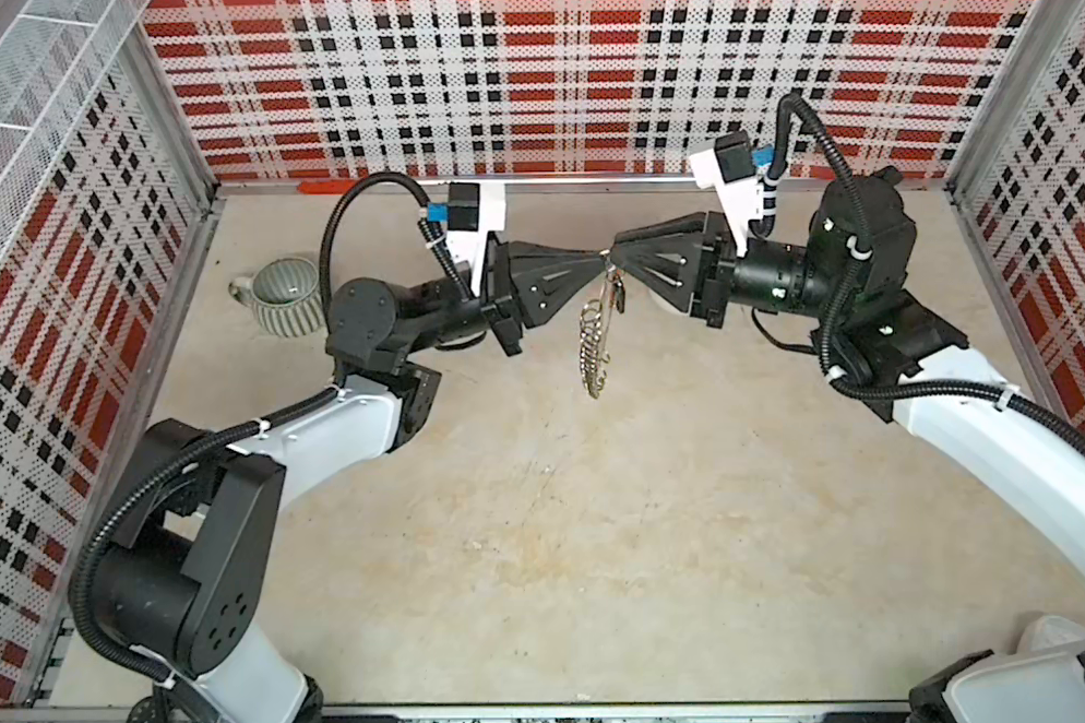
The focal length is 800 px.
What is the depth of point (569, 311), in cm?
70.1
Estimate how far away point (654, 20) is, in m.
1.087
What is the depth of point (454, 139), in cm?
125.4
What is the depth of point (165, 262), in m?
1.191
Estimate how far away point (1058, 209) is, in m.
1.056
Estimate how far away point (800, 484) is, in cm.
93.4
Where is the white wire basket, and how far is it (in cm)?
(92, 4), 91.9 cm
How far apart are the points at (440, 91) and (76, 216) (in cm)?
50.2
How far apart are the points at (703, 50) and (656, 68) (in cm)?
7.0
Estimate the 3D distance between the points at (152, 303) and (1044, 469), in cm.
109.8
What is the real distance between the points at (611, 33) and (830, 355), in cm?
64.6
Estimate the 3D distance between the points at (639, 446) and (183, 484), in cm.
57.4
